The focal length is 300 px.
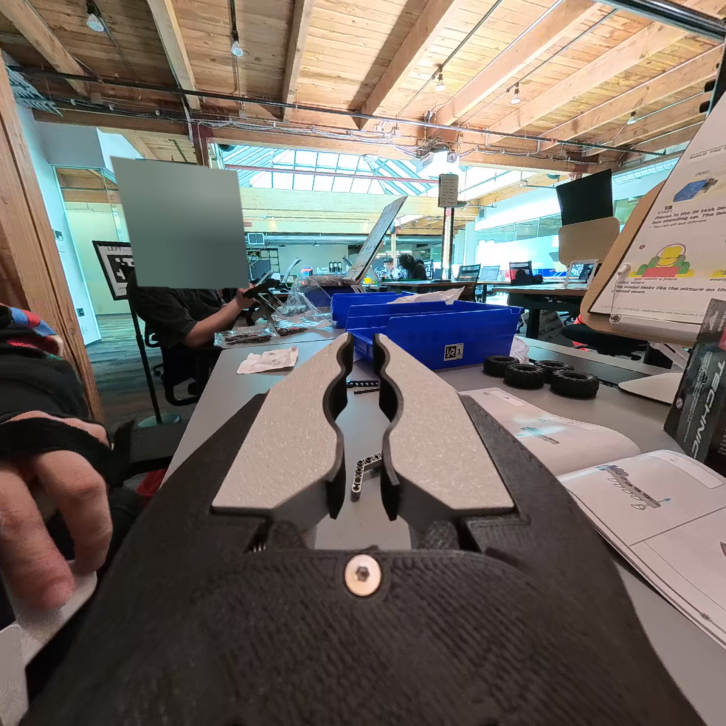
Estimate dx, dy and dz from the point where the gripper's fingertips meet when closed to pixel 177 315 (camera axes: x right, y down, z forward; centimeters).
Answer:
(-72.0, -16.8, 102.7)

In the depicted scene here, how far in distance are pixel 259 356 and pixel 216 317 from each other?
2.160ft

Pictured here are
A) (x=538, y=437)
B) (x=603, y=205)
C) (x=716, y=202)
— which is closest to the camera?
(x=538, y=437)

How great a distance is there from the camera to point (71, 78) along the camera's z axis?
10.690 ft

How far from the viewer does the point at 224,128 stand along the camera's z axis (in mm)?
4366

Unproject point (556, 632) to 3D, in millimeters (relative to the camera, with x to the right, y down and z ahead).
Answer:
(28, 39, 44)

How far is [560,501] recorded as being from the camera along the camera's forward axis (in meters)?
0.065

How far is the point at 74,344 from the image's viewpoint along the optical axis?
0.708m

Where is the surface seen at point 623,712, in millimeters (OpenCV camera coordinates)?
(32, 43, 37)

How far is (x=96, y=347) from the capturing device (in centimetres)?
405.1

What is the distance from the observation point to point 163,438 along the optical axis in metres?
0.396

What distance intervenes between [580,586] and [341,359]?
0.086 m

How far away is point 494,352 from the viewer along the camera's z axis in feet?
1.929

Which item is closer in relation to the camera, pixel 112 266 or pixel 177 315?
pixel 177 315

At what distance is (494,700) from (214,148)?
618.4cm

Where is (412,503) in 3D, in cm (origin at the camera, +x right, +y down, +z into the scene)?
(1.1, 3.2, 6.9)

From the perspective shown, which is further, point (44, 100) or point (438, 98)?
point (438, 98)

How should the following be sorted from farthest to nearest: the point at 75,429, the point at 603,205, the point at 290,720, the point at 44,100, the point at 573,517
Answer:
the point at 44,100 > the point at 603,205 > the point at 75,429 > the point at 573,517 > the point at 290,720

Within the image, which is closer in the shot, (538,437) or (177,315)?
(538,437)

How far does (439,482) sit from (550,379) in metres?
0.482

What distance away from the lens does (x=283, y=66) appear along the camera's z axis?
373.6 centimetres

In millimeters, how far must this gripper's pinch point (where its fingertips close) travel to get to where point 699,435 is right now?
324

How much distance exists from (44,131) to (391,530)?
232.57 inches

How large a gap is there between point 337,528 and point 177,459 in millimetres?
183

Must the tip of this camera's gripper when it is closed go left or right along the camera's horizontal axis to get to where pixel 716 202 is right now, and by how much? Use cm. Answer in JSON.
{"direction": "right", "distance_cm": 42.1}

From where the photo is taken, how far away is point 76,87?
353.2 cm

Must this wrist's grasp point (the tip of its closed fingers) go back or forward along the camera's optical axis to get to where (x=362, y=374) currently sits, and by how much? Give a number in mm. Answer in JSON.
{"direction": "forward", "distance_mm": 390}
